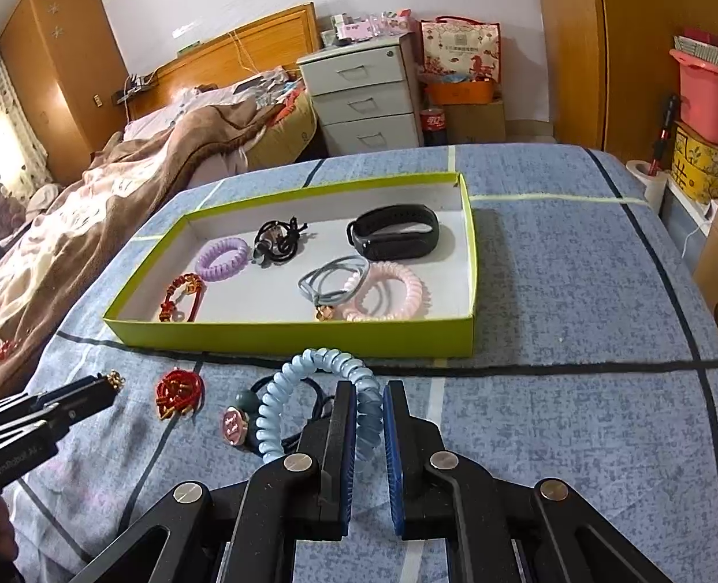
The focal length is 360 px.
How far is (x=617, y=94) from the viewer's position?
0.64 m

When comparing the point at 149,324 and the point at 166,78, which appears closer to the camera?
the point at 149,324

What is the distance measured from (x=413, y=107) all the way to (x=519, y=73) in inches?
24.81

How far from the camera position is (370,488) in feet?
0.46

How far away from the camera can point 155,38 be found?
1.52 m

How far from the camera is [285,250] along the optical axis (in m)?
0.28

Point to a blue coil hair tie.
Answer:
(311, 378)

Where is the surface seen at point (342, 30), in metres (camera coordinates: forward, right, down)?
(1.273, -0.078, -1.164)

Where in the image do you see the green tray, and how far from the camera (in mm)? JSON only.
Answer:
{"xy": [311, 335], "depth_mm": 181}

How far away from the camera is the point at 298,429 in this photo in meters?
0.17

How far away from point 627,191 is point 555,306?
17.1 centimetres

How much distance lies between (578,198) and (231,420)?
11.86 inches

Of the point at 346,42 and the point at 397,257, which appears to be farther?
the point at 346,42

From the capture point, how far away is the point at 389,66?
1078mm

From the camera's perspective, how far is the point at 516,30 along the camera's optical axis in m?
1.17

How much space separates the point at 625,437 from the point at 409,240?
17.3 cm

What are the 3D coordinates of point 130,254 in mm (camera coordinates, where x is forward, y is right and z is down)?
(377, -286, -48)

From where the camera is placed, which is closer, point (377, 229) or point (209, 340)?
point (209, 340)

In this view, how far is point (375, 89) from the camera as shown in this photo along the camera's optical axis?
1.16 meters
